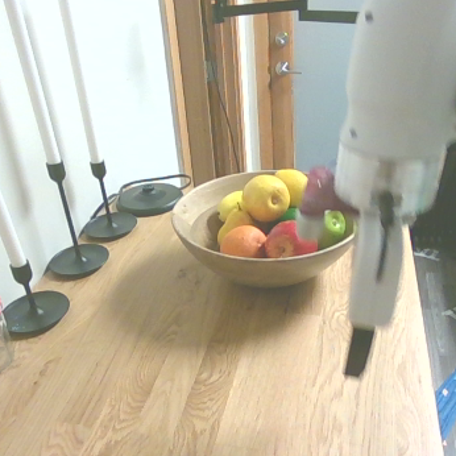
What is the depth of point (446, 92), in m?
0.376
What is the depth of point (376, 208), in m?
0.420
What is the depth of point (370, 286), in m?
0.395
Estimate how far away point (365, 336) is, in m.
0.467
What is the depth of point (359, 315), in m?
0.407
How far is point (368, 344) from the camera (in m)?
0.473
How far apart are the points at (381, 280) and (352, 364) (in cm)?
14.4
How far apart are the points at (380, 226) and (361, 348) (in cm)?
14.4
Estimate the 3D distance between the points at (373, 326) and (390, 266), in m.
0.053
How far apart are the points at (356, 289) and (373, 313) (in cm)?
2.4
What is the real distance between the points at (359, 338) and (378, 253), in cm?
12.2
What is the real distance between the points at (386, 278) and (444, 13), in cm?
18.9
